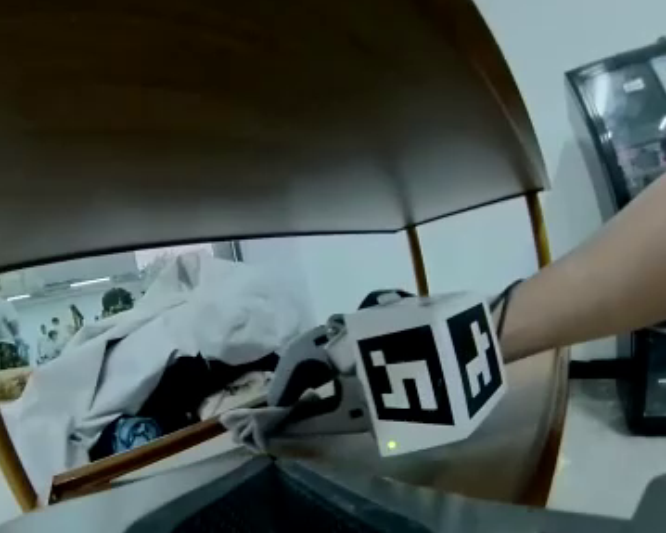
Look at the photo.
Distance from camera to the surface at (333, 164): does it exceed 42 cm? (Y/N)
Answer: N
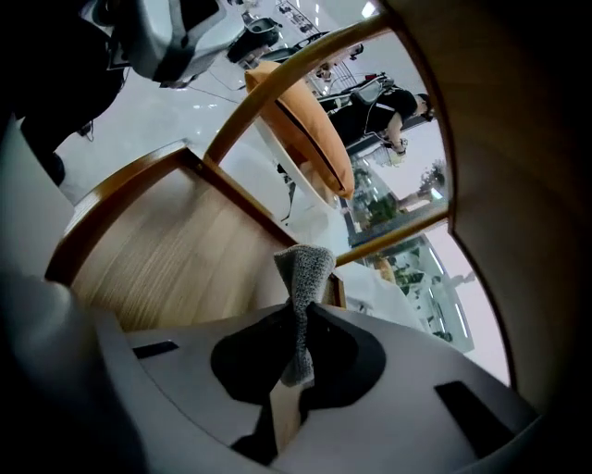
Distance from camera to the surface at (404, 237): does it exceed 12 cm? (Y/N)
Answer: Y
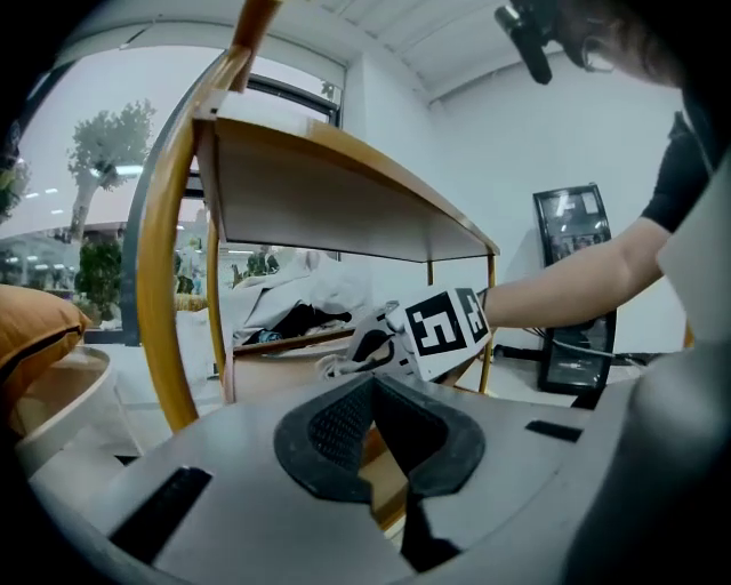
Distance from camera to the surface at (449, 267): does it exceed 250 cm? (Y/N)
Answer: N
